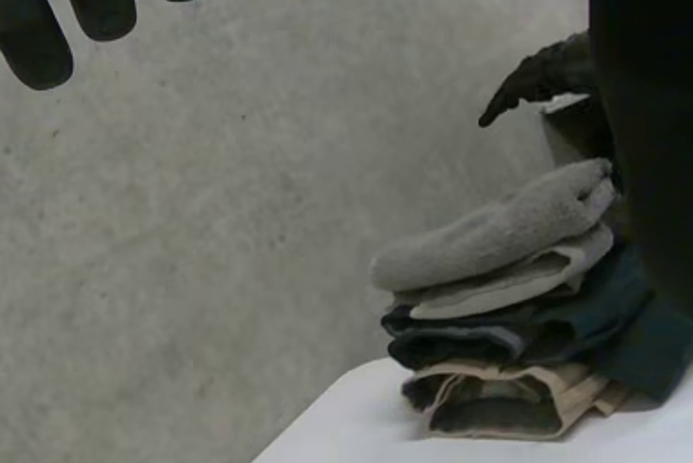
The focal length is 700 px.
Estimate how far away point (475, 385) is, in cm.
61.5
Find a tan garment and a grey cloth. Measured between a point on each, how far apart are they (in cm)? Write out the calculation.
Tan garment: at (468, 400), depth: about 62.6 cm
Grey cloth: at (566, 201), depth: about 53.8 cm
Offset across the image: about 18.3 cm
Depth offset = 62.6 - 53.8 = 8.8 cm
Total distance = sqrt(offset across the image^2 + depth offset^2) = sqrt(18.3^2 + 8.8^2) = 20.3 cm
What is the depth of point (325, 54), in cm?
116.1
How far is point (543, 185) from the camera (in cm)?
56.8
